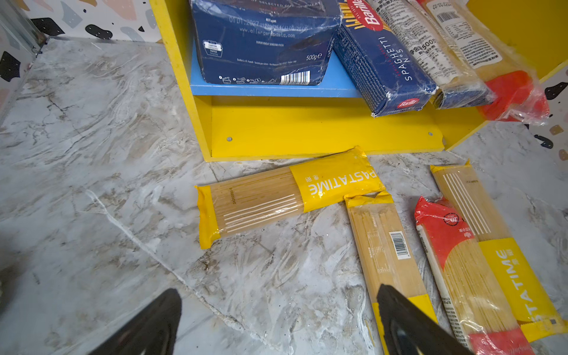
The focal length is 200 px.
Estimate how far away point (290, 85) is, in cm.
24.2
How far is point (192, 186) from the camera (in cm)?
32.4
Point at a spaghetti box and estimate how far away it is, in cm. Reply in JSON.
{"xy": [263, 42], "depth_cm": 18.6}
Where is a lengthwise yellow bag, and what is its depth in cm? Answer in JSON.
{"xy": [241, 203], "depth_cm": 29.3}
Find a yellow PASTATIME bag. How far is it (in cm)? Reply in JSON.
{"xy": [389, 266], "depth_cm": 28.3}
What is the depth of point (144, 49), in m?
0.444
